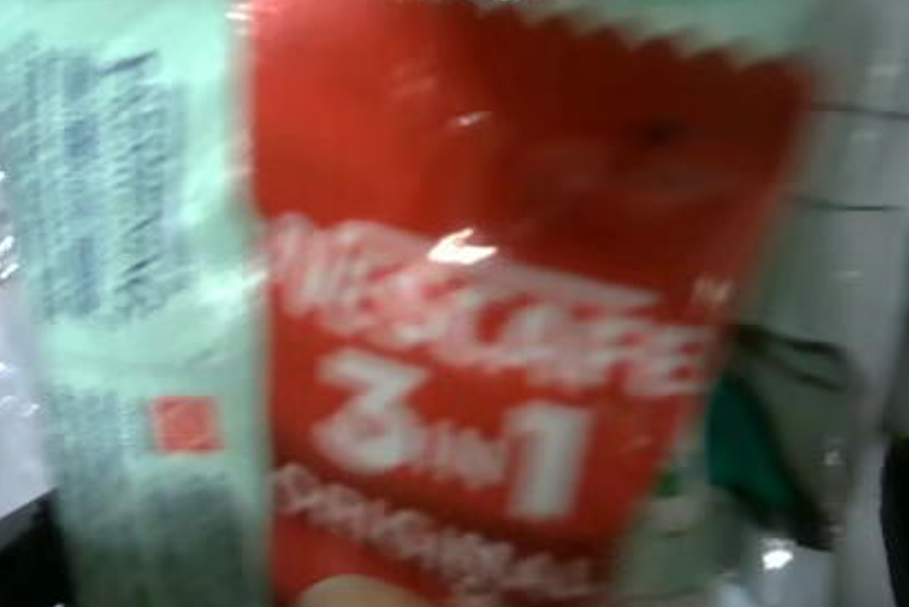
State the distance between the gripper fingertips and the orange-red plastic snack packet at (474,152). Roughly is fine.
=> 0.05 meters.
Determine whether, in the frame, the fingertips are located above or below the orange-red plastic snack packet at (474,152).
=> Below.
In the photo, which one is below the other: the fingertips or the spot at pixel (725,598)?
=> The spot at pixel (725,598).
